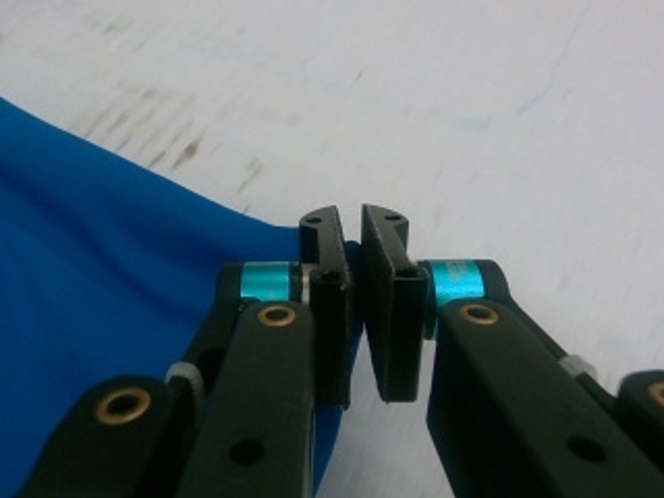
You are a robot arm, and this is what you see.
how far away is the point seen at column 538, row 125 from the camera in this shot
The estimated depth of the point seen at column 538, row 125 from the camera is 7.1 inches.
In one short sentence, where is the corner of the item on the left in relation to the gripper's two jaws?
The corner of the blue fabric is between the gripper's two jaws.
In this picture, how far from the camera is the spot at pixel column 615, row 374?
Along the camera's viewing axis, the spot at pixel column 615, row 374 is 5.0 inches out.
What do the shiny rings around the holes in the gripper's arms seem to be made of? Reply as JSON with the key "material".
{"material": "metal"}
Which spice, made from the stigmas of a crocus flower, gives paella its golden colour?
Saffron
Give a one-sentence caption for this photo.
A black robotic gripper holds the edge of a piece of blue fabric above a scuffed white surface.
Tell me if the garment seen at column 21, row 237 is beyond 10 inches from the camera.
No
